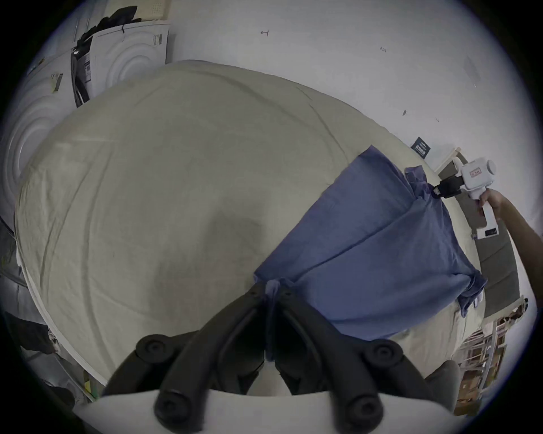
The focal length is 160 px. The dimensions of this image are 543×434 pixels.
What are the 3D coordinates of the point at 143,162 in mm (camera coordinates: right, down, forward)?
(-149, -64, 140)

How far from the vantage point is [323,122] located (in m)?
0.330

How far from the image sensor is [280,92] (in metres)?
0.394

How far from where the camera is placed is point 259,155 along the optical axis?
192 millimetres

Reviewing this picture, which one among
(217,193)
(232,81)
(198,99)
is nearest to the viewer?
(217,193)

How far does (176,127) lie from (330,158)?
0.796 feet

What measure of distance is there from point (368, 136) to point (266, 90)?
0.348 metres

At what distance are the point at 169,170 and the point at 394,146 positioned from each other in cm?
81.7

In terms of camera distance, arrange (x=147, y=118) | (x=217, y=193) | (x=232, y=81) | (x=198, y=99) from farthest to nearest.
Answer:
(x=232, y=81), (x=198, y=99), (x=147, y=118), (x=217, y=193)

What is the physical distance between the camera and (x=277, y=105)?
30.8 cm

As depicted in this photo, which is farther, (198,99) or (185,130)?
(198,99)

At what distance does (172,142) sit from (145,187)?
77 millimetres

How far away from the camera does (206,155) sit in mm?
169

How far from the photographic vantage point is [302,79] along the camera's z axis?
0.689 m

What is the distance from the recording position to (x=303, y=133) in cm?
25.9

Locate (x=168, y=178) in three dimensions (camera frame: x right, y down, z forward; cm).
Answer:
(-10.6, -4.0, 14.0)

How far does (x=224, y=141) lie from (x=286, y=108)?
0.713 feet

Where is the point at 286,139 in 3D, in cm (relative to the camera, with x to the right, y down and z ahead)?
(2.2, -12.2, 23.1)

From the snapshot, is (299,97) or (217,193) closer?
(217,193)

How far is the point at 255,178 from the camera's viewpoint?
17.0 cm

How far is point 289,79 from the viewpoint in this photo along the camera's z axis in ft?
2.310

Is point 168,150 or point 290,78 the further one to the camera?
point 290,78

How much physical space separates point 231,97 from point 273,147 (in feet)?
0.657
